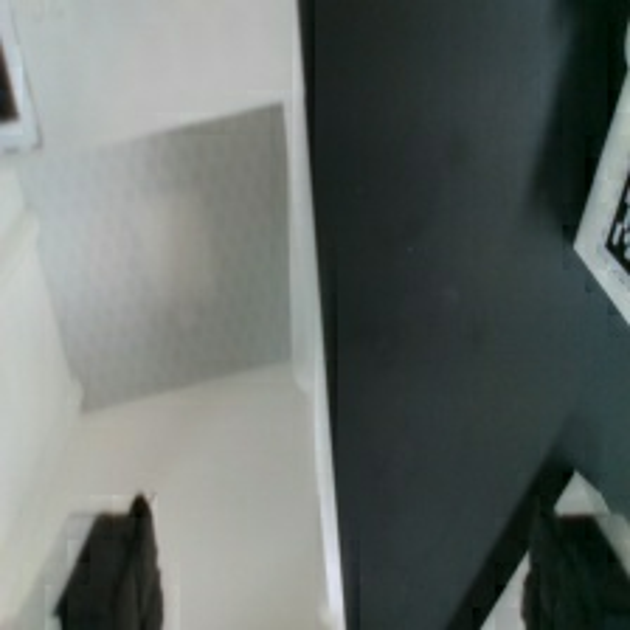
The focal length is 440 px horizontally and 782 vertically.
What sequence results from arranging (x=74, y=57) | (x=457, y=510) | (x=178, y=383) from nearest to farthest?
(x=74, y=57) < (x=178, y=383) < (x=457, y=510)

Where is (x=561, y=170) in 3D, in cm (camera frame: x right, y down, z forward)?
(10.4, -3.4, 19.2)

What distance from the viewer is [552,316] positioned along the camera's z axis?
21.2 centimetres

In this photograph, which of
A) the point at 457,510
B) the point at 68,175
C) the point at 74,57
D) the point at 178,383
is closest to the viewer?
the point at 74,57

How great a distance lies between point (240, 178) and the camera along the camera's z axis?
181mm

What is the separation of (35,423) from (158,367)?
4.8 centimetres

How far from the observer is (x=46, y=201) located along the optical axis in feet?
0.582

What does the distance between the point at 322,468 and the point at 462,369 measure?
128 mm

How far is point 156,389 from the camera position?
8.08 inches

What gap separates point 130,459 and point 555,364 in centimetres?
19.9

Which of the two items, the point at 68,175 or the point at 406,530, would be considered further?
the point at 406,530

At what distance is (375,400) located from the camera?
0.218 meters

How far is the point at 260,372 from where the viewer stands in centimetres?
20.6

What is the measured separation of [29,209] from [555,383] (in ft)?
0.794

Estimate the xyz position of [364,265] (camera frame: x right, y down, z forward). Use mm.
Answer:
(20, -11, 197)

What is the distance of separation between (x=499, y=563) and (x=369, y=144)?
16.3 cm

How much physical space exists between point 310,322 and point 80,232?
5.02 inches

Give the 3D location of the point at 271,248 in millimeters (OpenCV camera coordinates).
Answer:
(-21, -15, 191)

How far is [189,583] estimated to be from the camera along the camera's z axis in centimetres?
15.0

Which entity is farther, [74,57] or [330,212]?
[330,212]

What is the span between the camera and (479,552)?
0.252 m

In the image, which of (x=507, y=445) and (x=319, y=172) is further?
(x=507, y=445)

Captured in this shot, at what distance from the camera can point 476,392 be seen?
0.725 ft
